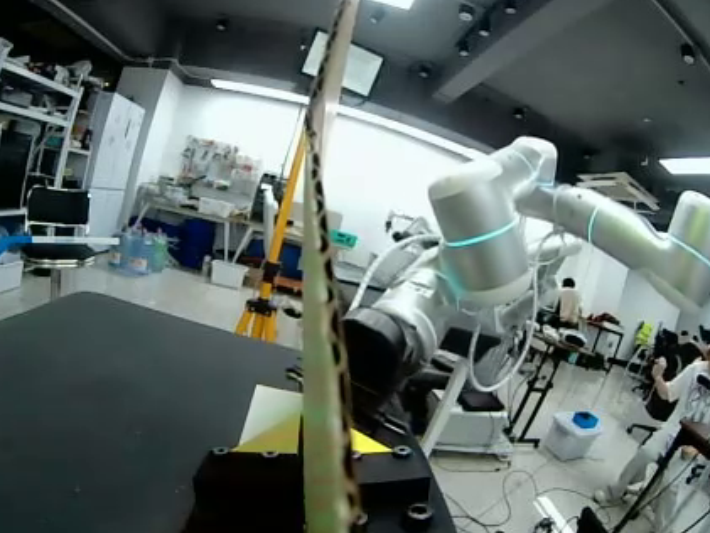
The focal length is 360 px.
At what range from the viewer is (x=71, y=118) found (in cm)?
241.2

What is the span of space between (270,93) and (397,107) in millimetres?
1767

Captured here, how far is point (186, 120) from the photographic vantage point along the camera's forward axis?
173.93 inches

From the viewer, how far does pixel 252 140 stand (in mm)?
4584

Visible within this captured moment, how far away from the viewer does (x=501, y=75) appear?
3.719m

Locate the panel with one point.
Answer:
(326, 280)

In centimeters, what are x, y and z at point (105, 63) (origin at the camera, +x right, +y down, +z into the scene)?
(-333.9, -295.0, 346.1)

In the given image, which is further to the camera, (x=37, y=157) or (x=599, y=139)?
(x=599, y=139)

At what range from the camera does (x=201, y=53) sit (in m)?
3.948

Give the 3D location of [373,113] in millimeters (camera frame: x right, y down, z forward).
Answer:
(296, -2114, 4629)

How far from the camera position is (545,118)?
14.289 ft

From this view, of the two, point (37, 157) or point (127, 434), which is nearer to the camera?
point (127, 434)

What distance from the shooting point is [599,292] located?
5087 mm

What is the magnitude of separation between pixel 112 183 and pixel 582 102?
581.2cm

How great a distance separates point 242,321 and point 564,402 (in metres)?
3.462

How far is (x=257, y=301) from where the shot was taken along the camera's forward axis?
1294 millimetres

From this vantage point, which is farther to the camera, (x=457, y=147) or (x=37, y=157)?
(x=457, y=147)

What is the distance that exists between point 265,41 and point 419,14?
219.7cm
